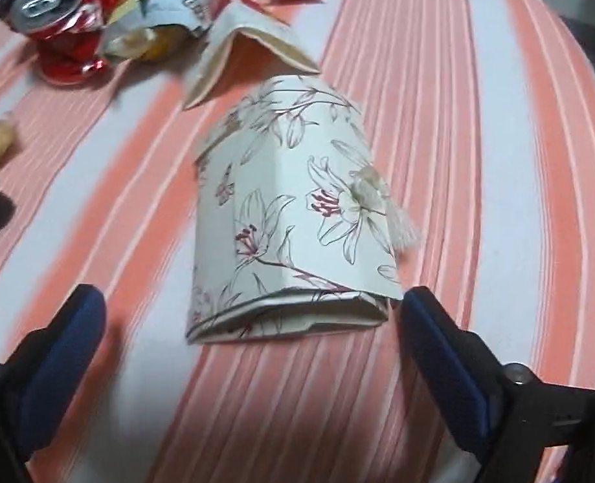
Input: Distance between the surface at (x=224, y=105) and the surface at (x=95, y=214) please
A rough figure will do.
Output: ~8 cm
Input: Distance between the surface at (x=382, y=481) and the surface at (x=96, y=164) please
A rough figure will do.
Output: ~18 cm
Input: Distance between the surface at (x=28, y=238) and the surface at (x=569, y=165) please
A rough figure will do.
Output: ~24 cm
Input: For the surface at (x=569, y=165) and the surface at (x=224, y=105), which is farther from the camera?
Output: the surface at (x=224, y=105)
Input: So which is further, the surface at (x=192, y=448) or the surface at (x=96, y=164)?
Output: the surface at (x=96, y=164)
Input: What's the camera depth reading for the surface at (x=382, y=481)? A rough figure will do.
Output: ~10 cm
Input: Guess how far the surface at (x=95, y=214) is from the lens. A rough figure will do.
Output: ~16 cm
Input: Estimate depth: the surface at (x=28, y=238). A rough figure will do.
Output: ~15 cm
